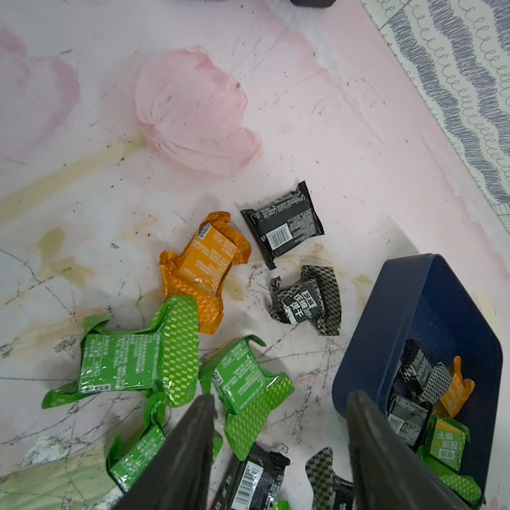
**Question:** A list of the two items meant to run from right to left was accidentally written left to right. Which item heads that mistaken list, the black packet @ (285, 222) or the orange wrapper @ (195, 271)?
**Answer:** The orange wrapper.

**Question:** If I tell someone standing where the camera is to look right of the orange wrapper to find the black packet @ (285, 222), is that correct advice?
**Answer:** Yes.

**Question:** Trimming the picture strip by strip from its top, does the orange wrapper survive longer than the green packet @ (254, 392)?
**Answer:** No.

